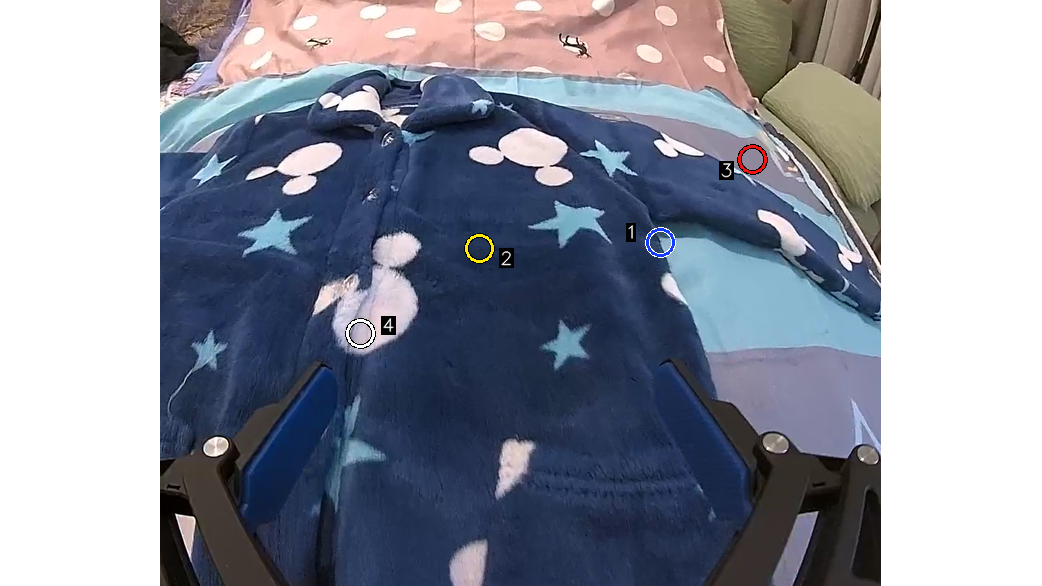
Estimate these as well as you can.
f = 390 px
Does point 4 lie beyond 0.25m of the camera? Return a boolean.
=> False
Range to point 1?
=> 0.262m.
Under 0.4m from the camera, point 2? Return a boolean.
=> True
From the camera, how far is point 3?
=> 0.462m.
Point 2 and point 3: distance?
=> 0.461m.
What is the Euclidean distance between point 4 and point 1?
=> 0.206m.
